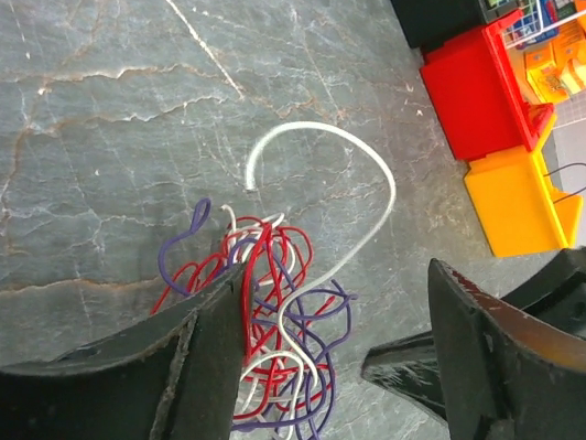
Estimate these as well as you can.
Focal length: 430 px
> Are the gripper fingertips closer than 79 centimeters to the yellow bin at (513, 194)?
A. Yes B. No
A.
